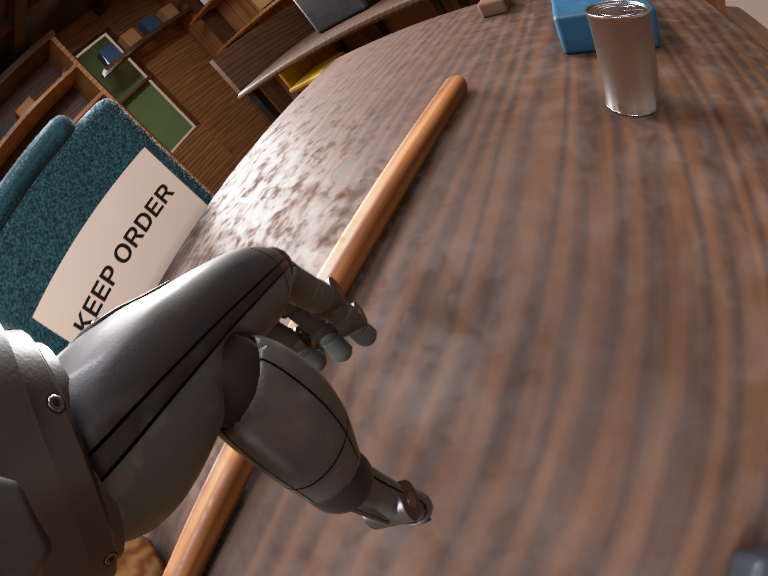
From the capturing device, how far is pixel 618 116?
0.317 meters

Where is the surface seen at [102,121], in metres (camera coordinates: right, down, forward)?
(-0.797, -0.471, 0.667)

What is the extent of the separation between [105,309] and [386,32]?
122.37 inches

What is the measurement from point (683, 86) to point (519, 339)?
42.9 centimetres

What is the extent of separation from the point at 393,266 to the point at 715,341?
1.029ft

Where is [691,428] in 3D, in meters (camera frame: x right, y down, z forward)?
(0.200, 0.092, 0.148)

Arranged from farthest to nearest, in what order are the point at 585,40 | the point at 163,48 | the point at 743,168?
the point at 163,48 > the point at 585,40 > the point at 743,168

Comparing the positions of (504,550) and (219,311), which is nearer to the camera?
(219,311)

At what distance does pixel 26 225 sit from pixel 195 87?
12.454 feet

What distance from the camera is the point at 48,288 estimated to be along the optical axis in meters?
0.536

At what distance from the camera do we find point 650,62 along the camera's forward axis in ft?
0.791

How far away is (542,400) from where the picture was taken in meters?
0.220

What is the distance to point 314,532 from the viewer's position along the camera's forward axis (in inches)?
9.57

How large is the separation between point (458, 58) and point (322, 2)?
169.7 cm

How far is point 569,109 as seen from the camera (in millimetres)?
366

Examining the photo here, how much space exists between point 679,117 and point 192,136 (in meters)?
4.327

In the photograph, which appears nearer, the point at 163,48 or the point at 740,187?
the point at 740,187

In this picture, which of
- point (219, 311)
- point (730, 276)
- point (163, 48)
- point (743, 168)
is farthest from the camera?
point (163, 48)

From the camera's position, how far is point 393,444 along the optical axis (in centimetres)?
26.0

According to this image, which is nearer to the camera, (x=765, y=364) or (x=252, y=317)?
(x=252, y=317)

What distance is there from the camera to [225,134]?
370.1 centimetres

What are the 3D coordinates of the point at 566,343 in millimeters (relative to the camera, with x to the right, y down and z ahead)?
(137, 42, 232)

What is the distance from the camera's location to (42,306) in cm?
52.4
